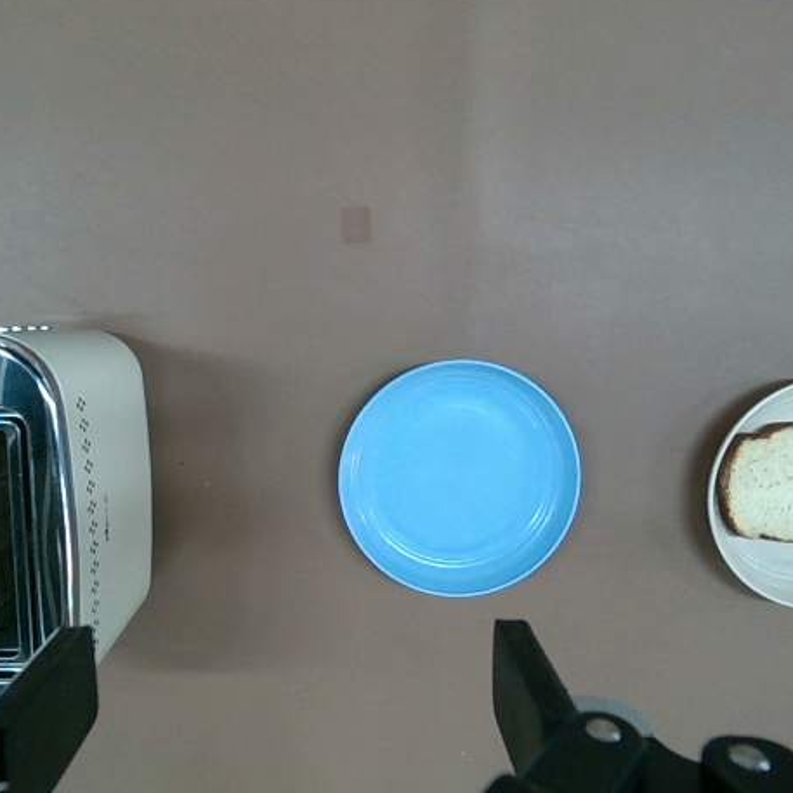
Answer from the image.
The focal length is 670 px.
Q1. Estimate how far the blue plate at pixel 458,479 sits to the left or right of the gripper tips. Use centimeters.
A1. Right by 10.7 centimeters.

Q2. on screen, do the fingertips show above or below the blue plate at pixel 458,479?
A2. Below.

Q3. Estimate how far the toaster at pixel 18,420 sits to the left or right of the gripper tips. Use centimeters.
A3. Left by 17.6 centimeters.

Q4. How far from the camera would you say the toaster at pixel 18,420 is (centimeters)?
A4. About 38.3 centimeters.

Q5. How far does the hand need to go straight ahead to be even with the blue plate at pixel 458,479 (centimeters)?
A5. About 39.8 centimeters.

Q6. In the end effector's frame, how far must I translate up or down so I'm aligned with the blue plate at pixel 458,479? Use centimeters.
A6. Down by 5.3 centimeters.

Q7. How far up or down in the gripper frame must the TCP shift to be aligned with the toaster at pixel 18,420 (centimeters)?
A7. Up by 2.2 centimeters.

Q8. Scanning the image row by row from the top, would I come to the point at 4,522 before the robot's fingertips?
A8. Yes.

